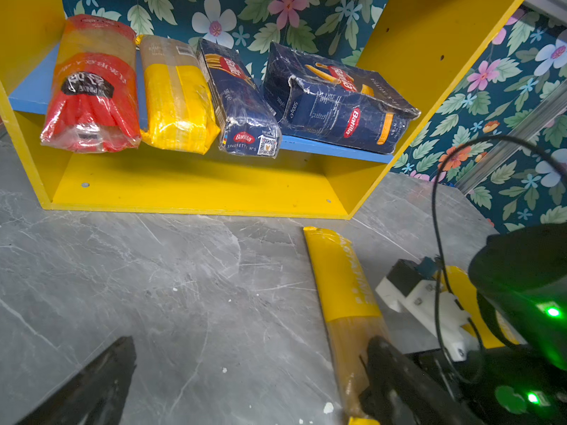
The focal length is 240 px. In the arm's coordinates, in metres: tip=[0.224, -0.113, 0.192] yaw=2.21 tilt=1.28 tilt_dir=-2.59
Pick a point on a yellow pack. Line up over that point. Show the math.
Yellow pack: pixel (182, 126)
Spot straight below the gripper: below the image
Offset right in the image ≈ -0.062 m
Offset up in the image ≈ 0.180 m
Image right, in the arm's axes = (cos(yaw), sin(yaw)) = (cos(2.21), sin(2.21)) = (-0.597, 0.803)
Image up, in the arm's axes = (-sin(yaw), cos(yaw)) = (-0.803, -0.597)
Move = offset right * image right + offset up * image up = -0.062 * (-0.597, 0.803) + 0.180 * (-0.803, -0.597) = (-0.108, -0.157) m
New position = tip + move = (0.224, -0.113) + (-0.108, -0.157) = (0.116, -0.270) m
Length of the move = sqrt((-0.108)^2 + (-0.157)^2) = 0.191 m
Lined up already (within 0.02 m)? 0.191 >= 0.02, so no
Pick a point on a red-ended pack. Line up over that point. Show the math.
Red-ended pack: pixel (92, 114)
Spot straight below the gripper: below the image
Offset right in the image ≈ -0.127 m
Offset up in the image ≈ 0.158 m
Image right, in the arm's axes = (cos(yaw), sin(yaw)) = (cos(2.21), sin(2.21)) = (-0.597, 0.803)
Image up, in the arm's axes = (-sin(yaw), cos(yaw)) = (-0.803, -0.597)
Move = offset right * image right + offset up * image up = -0.127 * (-0.597, 0.803) + 0.158 * (-0.803, -0.597) = (-0.051, -0.196) m
New position = tip + move = (0.224, -0.113) + (-0.051, -0.196) = (0.173, -0.309) m
Length of the move = sqrt((-0.051)^2 + (-0.196)^2) = 0.203 m
Lined up already (within 0.02 m)? 0.203 >= 0.02, so no
